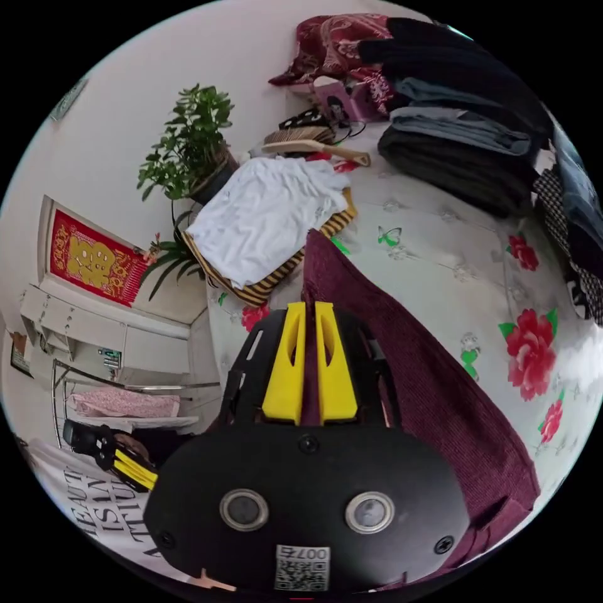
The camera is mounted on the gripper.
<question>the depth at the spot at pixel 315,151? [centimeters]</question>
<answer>~39 centimeters</answer>
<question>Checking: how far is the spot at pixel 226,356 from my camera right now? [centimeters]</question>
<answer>~34 centimeters</answer>
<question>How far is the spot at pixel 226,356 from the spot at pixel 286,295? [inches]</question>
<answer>~7 inches</answer>
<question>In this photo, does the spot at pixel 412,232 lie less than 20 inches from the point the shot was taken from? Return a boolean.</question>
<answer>True</answer>
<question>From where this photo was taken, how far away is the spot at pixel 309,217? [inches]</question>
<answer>~11 inches</answer>
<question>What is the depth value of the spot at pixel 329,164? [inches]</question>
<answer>~14 inches</answer>
